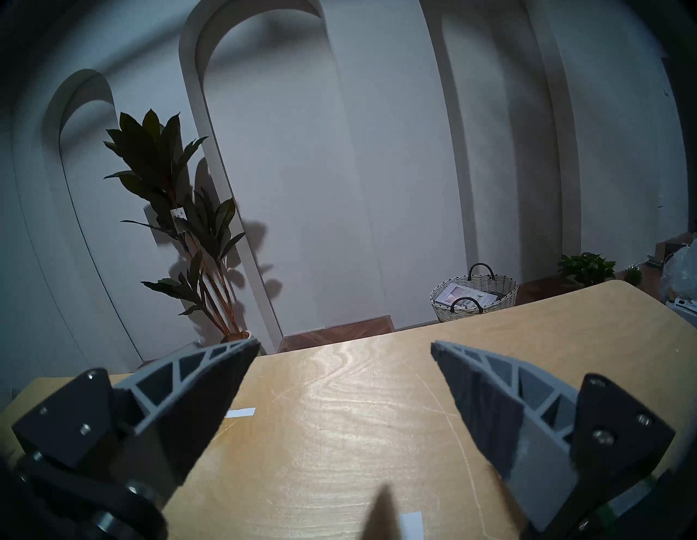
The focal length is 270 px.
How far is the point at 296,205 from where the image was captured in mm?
1619

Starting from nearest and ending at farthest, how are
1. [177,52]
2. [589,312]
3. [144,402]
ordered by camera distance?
[144,402] → [589,312] → [177,52]

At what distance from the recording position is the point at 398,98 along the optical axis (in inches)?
49.79

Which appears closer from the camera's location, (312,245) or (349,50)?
(349,50)

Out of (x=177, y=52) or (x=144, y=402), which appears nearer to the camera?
(x=144, y=402)

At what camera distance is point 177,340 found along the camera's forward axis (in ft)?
6.292

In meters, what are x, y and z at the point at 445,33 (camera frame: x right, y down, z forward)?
(0.586, -1.365, 1.298)

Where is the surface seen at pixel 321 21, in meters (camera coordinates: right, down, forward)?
(-0.128, -1.395, 1.286)

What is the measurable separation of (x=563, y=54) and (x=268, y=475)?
214.4 centimetres

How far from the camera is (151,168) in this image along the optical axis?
112.6 cm

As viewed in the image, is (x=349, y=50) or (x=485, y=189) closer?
(x=349, y=50)

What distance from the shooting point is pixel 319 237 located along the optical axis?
1.681 m

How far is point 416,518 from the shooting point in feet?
0.478

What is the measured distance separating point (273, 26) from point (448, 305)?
1.785 meters

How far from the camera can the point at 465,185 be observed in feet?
5.144

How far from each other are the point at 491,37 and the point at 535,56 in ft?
1.026

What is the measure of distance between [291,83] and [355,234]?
3.129 ft

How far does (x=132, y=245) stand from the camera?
5.500 ft

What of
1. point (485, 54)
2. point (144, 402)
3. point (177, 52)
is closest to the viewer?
point (144, 402)

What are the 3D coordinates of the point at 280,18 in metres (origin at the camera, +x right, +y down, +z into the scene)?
(-0.369, -1.432, 1.276)

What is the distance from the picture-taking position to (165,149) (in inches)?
45.40

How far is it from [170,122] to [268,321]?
4.136ft

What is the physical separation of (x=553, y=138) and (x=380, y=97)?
3.846 ft
